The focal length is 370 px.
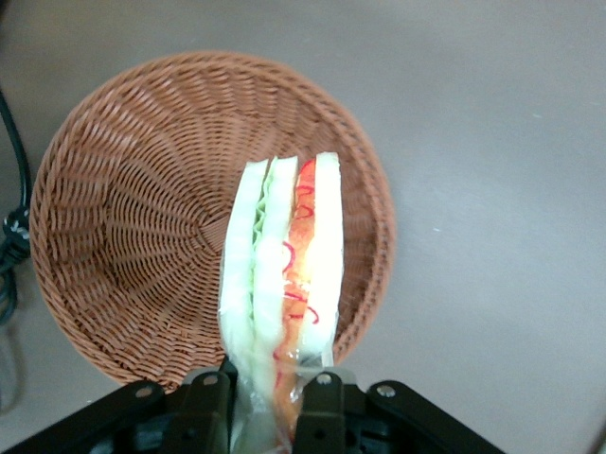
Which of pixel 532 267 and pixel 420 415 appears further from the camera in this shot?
pixel 532 267

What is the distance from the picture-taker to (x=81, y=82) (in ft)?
1.092

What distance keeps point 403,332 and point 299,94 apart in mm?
245

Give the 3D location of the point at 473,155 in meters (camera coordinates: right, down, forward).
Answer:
(0.160, -0.073, 0.347)

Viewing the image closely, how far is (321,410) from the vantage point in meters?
0.096

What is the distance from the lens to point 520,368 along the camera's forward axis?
37.2 centimetres

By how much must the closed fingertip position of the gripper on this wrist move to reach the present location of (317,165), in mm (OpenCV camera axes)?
(18, -85, 16)

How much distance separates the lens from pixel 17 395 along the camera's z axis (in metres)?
0.365

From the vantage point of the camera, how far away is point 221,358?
0.338m

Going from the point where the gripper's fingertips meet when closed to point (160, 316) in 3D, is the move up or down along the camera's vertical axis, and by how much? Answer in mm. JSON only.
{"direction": "down", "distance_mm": 27}

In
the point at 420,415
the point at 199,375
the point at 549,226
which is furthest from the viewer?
the point at 549,226

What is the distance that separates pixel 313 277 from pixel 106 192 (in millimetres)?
266

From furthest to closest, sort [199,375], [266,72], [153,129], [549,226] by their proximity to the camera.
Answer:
[549,226]
[153,129]
[266,72]
[199,375]

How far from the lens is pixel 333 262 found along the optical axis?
0.484 ft

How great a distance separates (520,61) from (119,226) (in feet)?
1.308

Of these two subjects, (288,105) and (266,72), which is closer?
(266,72)

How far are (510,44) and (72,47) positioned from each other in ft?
1.313

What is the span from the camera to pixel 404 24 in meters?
0.333

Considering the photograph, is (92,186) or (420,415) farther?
(92,186)

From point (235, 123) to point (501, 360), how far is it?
0.349m

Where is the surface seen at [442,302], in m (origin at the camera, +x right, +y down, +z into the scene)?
(0.136, 0.070, 0.362)

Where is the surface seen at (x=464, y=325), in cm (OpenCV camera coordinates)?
(15.9, 9.4, 36.6)

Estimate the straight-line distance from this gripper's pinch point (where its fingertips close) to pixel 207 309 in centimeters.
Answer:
19.6

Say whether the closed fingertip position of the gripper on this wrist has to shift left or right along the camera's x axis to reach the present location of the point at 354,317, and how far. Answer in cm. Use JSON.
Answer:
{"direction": "right", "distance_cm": 5.2}

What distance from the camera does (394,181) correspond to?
0.348 m

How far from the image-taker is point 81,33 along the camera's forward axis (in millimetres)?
328

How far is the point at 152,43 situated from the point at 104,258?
0.657 ft
